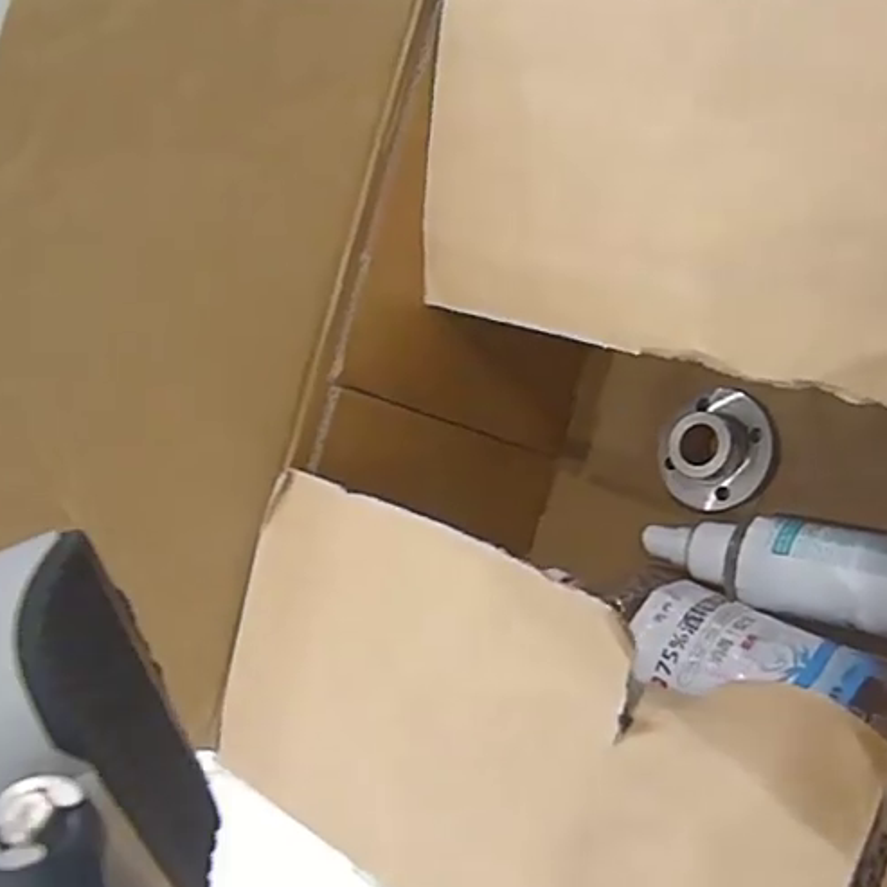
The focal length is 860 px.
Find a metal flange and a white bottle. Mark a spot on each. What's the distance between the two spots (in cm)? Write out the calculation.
Metal flange: pixel (715, 454), depth ≈ 37.6 cm
White bottle: pixel (848, 567), depth ≈ 31.7 cm
Offset across the image ≈ 6.2 cm
Depth offset = 37.6 - 31.7 = 5.9 cm
Straight-line distance = √(offset across the image² + depth offset²) = √(6.2² + 5.9²) = 8.6 cm
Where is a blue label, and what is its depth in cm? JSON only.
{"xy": [734, 654], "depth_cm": 31.4}
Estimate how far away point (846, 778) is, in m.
0.20
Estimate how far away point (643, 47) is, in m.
0.26
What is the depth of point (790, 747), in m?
0.21
